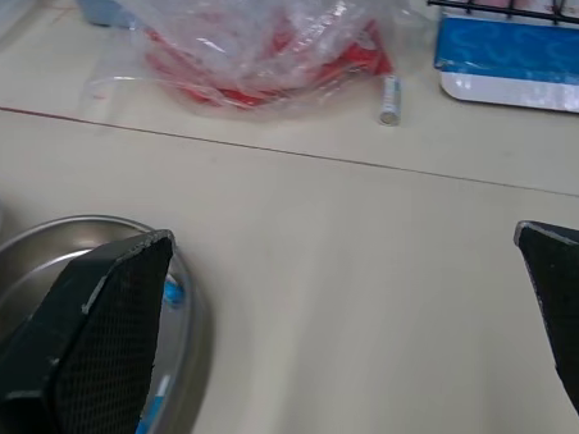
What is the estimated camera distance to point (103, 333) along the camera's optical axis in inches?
2.70

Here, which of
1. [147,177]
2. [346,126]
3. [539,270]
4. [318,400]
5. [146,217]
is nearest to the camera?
[539,270]

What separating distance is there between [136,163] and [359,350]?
0.614ft

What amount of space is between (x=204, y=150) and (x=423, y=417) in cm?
21.1

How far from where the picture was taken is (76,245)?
25.8 centimetres

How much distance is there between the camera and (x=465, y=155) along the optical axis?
321 millimetres

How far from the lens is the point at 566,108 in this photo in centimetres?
34.8

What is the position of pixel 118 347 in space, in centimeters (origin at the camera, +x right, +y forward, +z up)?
(-2.5, 7.3, -1.9)

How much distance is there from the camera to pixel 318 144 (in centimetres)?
33.3

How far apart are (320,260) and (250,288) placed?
4.0 centimetres

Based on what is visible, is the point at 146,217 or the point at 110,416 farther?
the point at 146,217

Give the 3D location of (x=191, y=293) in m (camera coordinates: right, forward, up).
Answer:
(-0.043, 0.223, -0.034)

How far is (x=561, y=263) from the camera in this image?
8.6 centimetres

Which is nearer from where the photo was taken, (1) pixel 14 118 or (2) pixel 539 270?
(2) pixel 539 270

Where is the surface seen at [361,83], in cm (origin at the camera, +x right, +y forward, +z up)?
(5.3, 36.5, 9.7)

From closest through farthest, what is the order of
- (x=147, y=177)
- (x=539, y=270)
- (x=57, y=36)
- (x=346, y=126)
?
(x=539, y=270), (x=147, y=177), (x=346, y=126), (x=57, y=36)

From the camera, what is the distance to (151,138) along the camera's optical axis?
13.36 inches

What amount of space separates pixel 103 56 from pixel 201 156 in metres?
0.172

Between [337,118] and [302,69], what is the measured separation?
47 millimetres

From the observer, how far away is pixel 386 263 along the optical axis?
257 mm

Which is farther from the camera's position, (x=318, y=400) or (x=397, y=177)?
(x=397, y=177)

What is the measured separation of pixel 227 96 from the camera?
344 millimetres

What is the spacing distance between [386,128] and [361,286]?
0.456 feet
